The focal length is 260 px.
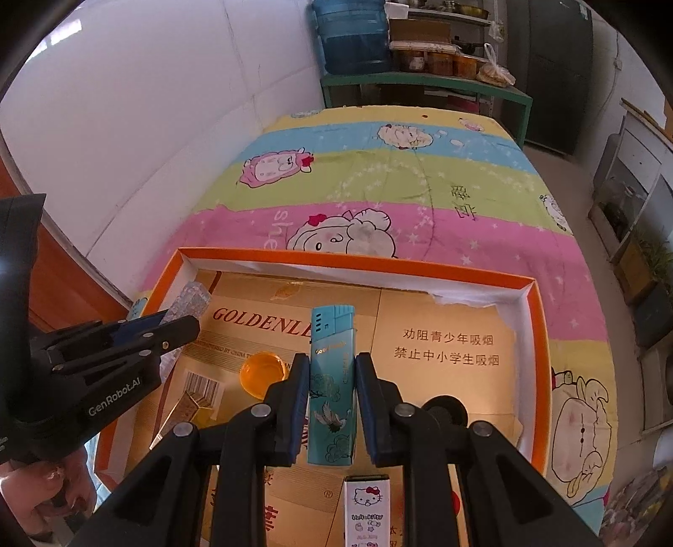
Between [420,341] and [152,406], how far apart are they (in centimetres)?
21.6

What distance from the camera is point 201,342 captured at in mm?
186

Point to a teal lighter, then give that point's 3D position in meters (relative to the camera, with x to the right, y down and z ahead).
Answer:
(332,379), at (0.000, 0.039, 0.115)

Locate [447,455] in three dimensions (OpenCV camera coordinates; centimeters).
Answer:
(3.5, 4.9, 6.2)

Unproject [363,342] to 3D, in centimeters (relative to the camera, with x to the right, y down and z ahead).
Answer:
(2.0, 3.2, 16.9)

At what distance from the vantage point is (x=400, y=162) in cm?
29.1

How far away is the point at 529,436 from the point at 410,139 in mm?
391

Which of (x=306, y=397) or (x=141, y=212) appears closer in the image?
(x=306, y=397)

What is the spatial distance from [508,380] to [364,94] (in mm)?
1804

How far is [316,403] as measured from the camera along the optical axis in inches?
4.34

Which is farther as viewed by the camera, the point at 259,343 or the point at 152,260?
the point at 152,260

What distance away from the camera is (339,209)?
0.251 metres

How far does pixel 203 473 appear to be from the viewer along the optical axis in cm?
5.8

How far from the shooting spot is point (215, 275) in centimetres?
22.5

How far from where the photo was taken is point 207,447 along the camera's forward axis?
0.064m

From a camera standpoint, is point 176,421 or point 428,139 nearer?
point 176,421

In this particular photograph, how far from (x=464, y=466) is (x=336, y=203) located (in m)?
0.249

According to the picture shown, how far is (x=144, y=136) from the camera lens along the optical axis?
0.701 feet
